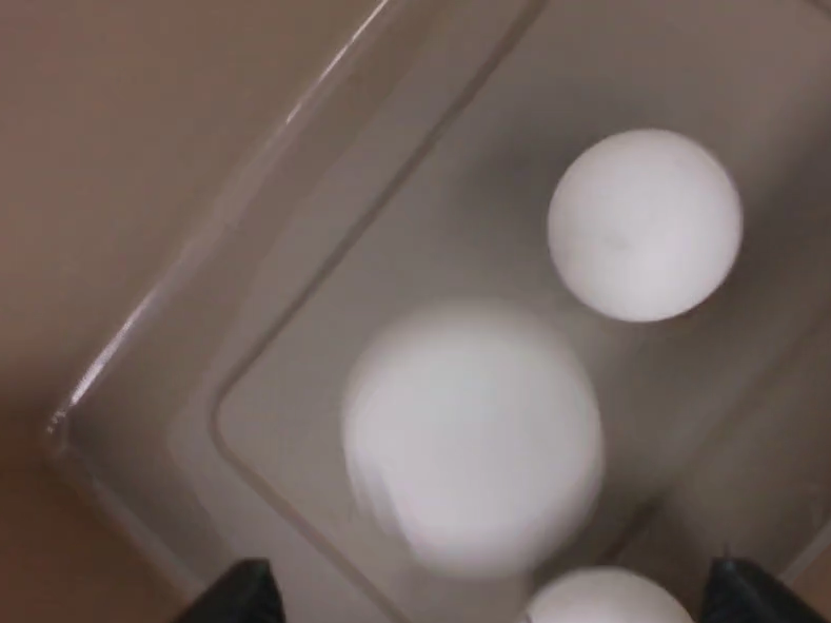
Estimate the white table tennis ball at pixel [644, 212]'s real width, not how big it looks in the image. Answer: The white table tennis ball at pixel [644, 212]: about 41 millimetres.
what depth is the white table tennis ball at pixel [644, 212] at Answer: 192 millimetres.
